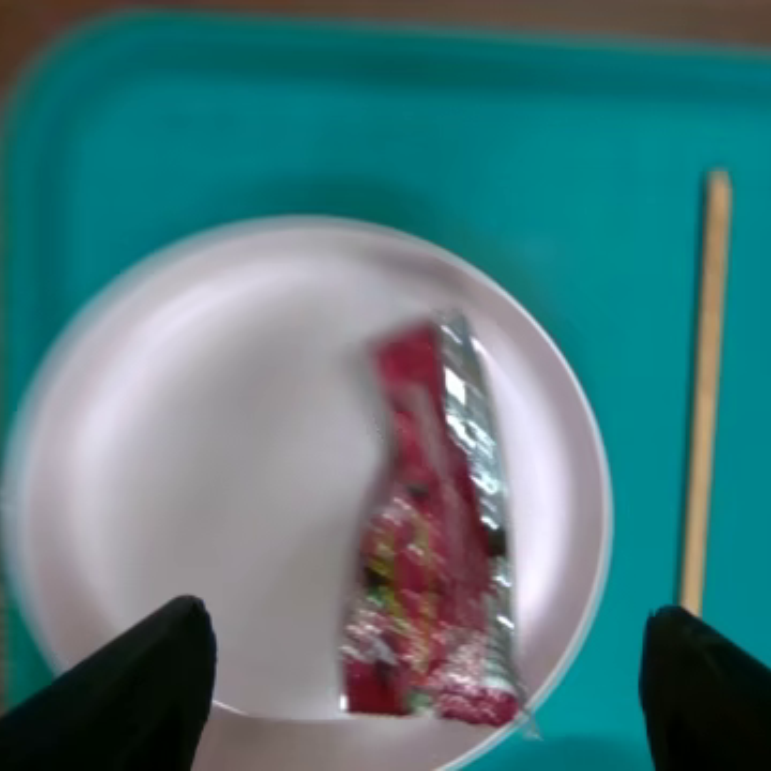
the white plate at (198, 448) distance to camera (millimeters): 232
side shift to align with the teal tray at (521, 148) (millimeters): 31 right
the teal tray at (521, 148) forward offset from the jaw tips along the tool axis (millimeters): 173
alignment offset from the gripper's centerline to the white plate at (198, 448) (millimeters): 77 left and 48 down
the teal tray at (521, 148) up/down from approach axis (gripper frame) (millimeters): 42 up
